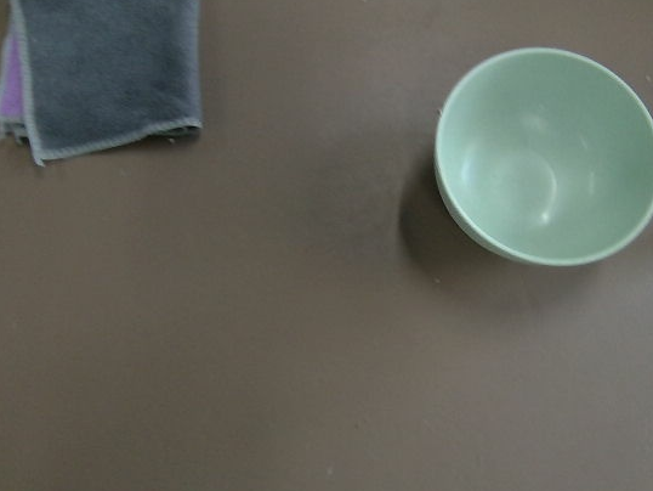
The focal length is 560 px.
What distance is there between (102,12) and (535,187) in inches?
12.28

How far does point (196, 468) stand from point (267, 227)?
0.491ft

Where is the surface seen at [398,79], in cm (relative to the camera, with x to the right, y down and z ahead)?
(5.0, -11.5, 39.0)

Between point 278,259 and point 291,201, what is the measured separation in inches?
1.56

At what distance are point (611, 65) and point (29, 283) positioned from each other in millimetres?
418

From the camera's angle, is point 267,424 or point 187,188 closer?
point 267,424

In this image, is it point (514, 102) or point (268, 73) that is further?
point (268, 73)

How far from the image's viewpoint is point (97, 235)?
1.172 ft

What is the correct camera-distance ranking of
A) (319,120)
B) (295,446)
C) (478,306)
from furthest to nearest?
(319,120), (478,306), (295,446)

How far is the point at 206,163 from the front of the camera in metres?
0.371

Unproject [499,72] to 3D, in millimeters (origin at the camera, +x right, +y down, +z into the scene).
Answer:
(105, -105, 339)

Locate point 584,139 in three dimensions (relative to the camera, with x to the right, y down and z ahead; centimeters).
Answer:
(16.4, -6.7, 35.2)

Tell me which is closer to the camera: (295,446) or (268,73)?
(295,446)

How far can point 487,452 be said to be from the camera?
1.087ft

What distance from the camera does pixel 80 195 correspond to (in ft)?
1.191

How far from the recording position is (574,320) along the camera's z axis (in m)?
0.353

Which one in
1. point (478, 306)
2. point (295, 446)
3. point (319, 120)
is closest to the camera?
point (295, 446)

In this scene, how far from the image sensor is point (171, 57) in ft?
1.240

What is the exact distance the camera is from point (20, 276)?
349mm

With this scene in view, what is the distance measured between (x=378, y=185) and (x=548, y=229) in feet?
0.367

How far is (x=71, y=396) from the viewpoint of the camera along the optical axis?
0.333 metres

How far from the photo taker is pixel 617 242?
1.009 ft

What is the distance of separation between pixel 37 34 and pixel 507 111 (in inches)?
12.33
